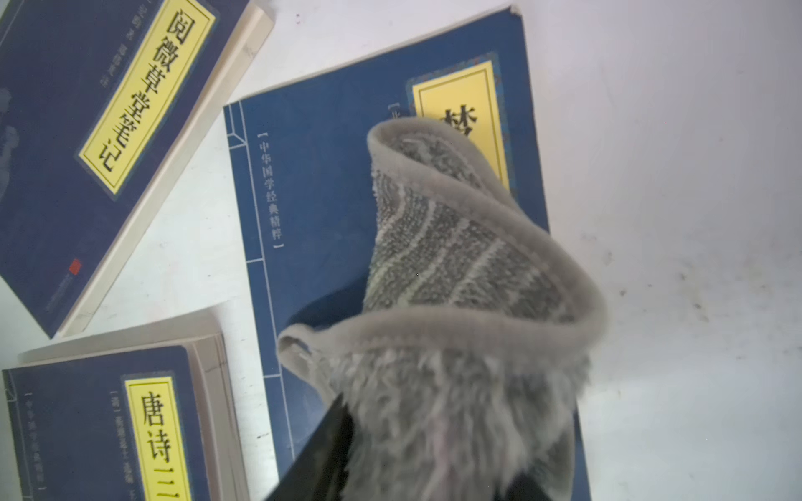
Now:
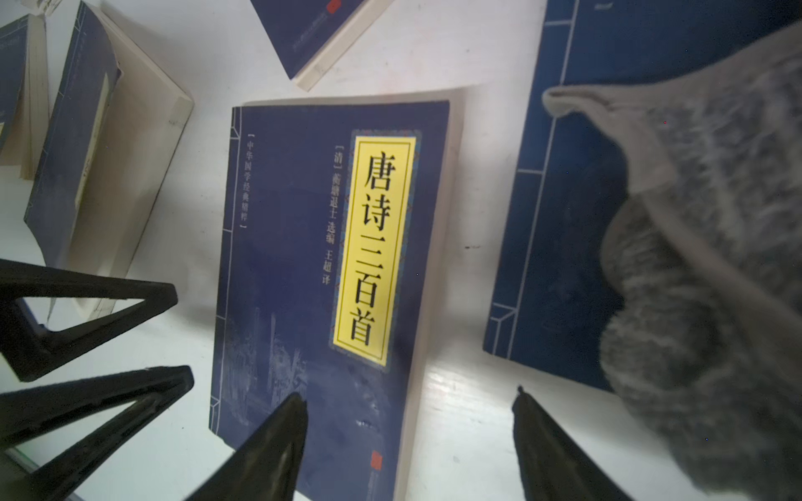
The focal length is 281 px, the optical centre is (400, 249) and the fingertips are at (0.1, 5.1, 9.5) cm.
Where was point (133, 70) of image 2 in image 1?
out of view
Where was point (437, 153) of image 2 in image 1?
[191, 386]
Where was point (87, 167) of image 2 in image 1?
out of view
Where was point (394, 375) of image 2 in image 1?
out of view
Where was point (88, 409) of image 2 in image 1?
out of view
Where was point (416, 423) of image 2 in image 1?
out of view
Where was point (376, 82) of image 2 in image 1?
[142, 313]
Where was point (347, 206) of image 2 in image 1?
[135, 445]
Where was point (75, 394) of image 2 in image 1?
out of view
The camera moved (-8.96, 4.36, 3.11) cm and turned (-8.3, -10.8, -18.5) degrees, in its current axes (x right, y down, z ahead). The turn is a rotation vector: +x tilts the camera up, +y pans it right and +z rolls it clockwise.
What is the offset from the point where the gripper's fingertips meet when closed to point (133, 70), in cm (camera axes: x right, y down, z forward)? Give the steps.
Match in image 1: out of view, so can't triangulate
Estimated depth ≈ 17.8 cm
Right of the camera ≈ -17.0 cm
Down from the camera ≈ -10.6 cm
From the fingertips = (right, down, depth) − fingertips = (-17.0, -10.6, 17.8) − (0.1, 5.1, 9.5) = (-17.1, -15.7, 8.3) cm
Between the fingers? no
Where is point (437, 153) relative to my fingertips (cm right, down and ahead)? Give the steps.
Match in image 1: (191, 386)
Lens distortion: small
Corrected for the turn = (191, 386) rotated by (8.3, 10.8, 18.5) degrees = (249, 274)
Disparity in x = 249 − 437 = -188 px
Pixels from centre = 249 − 400 = -151 px
Depth = (focal length × move right − pixels from centre × move ahead) ÷ disparity = (281 × (-8.96) − (-151) × 3.11) ÷ (-188) = (-2517.76 − (-469.61)) ÷ (-188) = -2048.15 ÷ (-188) = 10.9 cm
Right of the camera ≈ 1.4 cm
Down from the camera ≈ -3.5 cm
From the fingertips = (right, down, depth) − fingertips = (1.4, -3.5, 10.9) − (0.1, 5.1, 9.5) = (1.3, -8.6, 1.4) cm
Between the fingers? no
